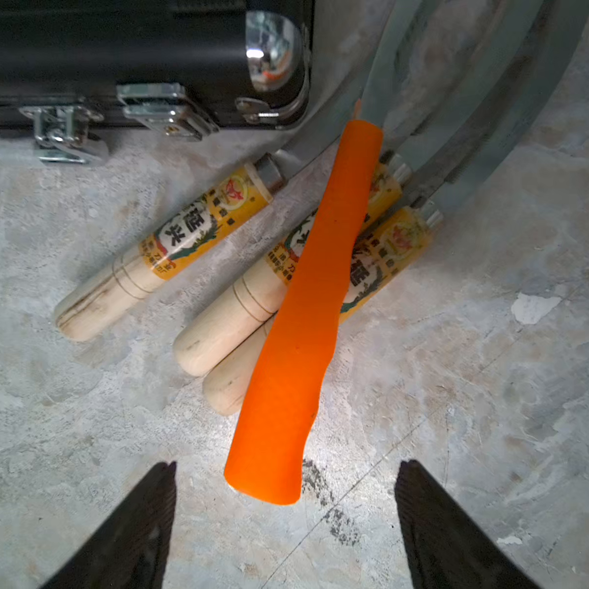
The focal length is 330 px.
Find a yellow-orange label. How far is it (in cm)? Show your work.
Position in the image: (220, 211)
Edge pixels: (147, 266), (259, 180)
Size in pixels = sqrt((259 - 147)**2 + (266 - 180)**2) = 141 px
Real size ~ 6.6 cm
Distance = focal length * real size / size in pixels = 330 * 6.6 / 141 = 15.4 cm
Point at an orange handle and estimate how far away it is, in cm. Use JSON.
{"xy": [282, 399], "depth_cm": 13.2}
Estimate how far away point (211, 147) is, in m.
0.172
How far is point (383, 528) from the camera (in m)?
0.180
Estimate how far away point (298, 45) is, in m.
0.112
